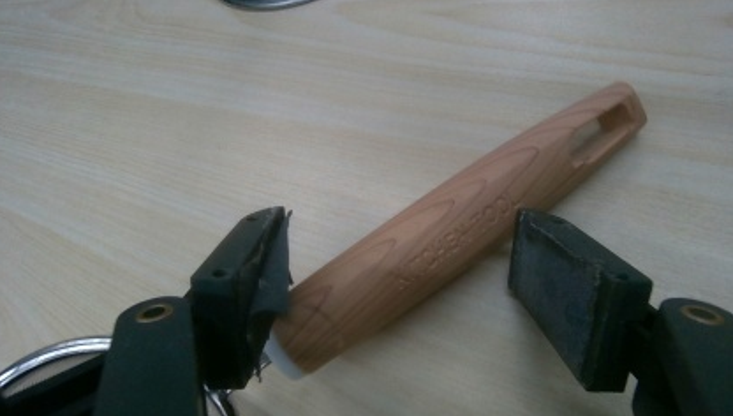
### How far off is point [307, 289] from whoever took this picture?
0.097 meters

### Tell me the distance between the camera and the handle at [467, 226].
0.101 meters

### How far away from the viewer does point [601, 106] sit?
0.111 meters

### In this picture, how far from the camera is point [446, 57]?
0.152 meters

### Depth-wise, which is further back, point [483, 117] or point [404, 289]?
Point [483, 117]

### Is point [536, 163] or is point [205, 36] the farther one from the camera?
Point [205, 36]

